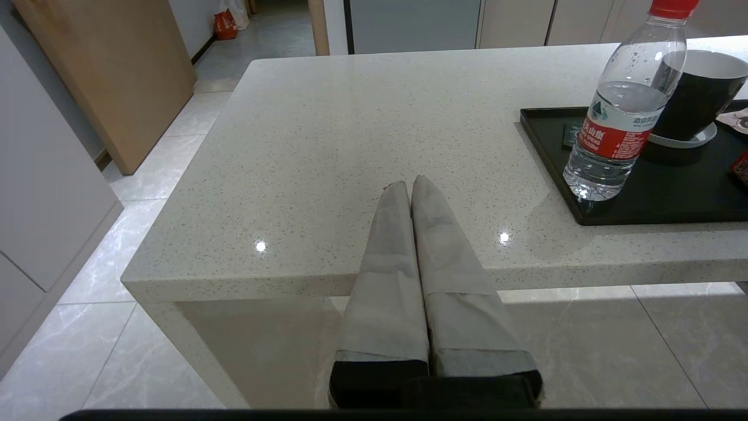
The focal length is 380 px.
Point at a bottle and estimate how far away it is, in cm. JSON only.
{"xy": [621, 111], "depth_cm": 36.8}
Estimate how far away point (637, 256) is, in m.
0.383
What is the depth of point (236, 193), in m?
0.474
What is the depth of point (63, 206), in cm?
145.8
